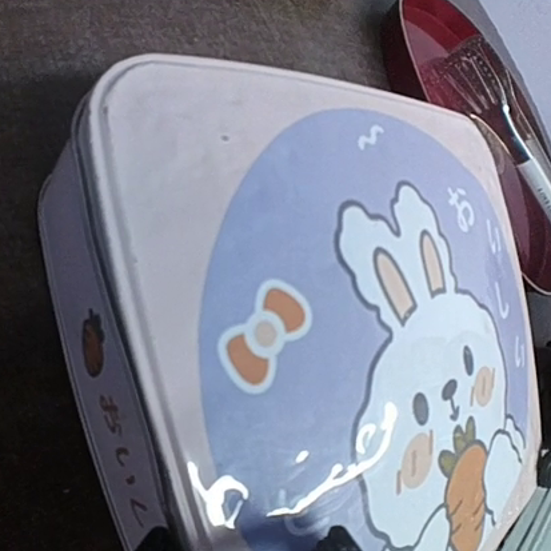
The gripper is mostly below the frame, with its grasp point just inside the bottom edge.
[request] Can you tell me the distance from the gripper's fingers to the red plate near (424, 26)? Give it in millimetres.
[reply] 444
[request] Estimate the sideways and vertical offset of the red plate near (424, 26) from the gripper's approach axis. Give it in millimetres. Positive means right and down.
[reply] (168, -196)
